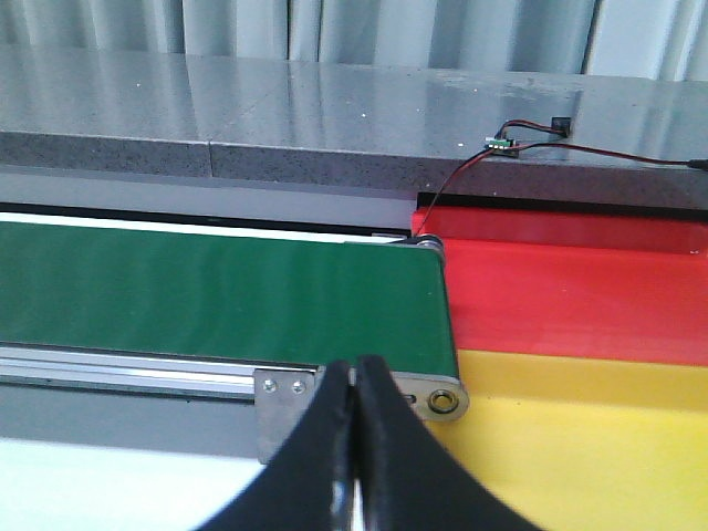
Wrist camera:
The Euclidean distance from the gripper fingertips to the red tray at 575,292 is 17 inches.
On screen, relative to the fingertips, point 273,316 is higher.
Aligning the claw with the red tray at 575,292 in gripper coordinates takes 8 inches right and 5 inches down.
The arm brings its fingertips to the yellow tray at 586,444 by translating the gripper 6 inches right, 6 inches down and 7 inches forward.
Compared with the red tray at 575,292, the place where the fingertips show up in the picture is lower.
